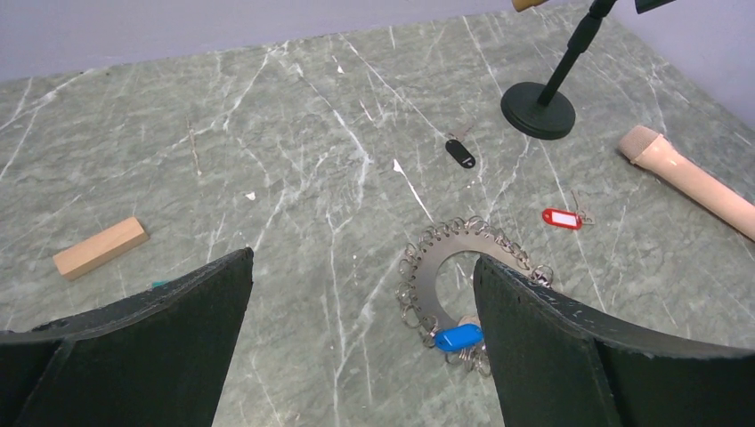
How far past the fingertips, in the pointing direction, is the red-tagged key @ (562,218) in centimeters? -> 21.4 cm.
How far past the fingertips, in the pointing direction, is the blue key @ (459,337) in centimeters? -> 5.6 cm.
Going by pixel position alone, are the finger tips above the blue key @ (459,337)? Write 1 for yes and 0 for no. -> 1.
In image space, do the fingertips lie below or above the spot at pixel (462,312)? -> Above.
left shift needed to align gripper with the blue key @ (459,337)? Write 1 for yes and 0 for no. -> 0
